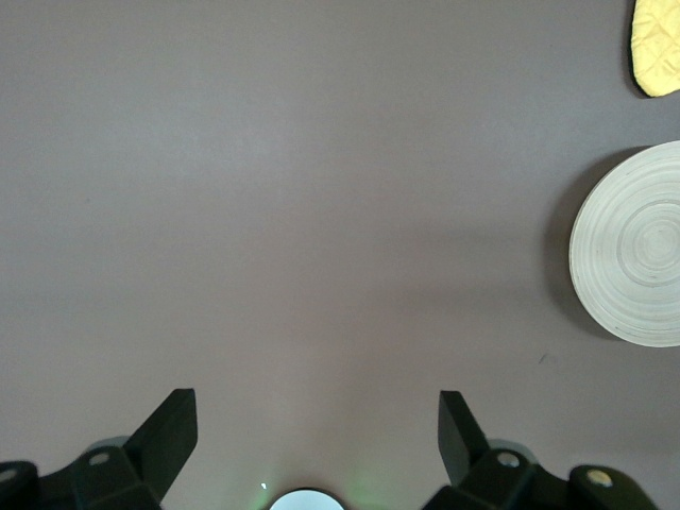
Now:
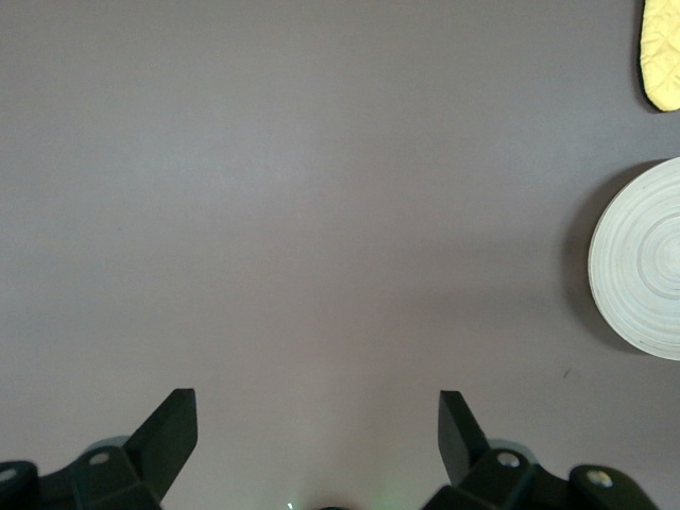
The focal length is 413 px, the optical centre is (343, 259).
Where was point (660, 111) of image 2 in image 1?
[648, 96]
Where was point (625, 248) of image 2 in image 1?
[606, 234]
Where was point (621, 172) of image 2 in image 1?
[606, 158]
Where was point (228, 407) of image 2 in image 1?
[202, 388]
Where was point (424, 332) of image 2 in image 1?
[403, 315]
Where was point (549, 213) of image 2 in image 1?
[533, 197]
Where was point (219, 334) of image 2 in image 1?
[193, 313]
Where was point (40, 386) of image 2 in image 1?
[3, 365]
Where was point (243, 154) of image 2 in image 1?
[220, 126]
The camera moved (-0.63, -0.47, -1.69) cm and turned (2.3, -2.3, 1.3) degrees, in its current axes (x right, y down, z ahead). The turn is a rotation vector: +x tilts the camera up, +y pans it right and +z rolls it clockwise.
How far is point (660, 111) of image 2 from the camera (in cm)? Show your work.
In image 1: (648, 96)
Lens distortion: small
Corrected for the turn = (648, 96) rotated by (-2.3, 2.3, -1.3) degrees = (666, 103)
Shift in y = 103 - 111 = -8 px, too small to triangulate
Depth by eye ≈ 59.1 cm
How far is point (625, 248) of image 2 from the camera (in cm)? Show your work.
In image 1: (606, 234)
Lens distortion: small
Corrected for the turn = (606, 234) rotated by (-2.3, 2.3, -1.3) degrees = (629, 244)
Shift in x = 629 - 625 = 4 px, too small to triangulate
Depth by eye ≈ 60.1 cm
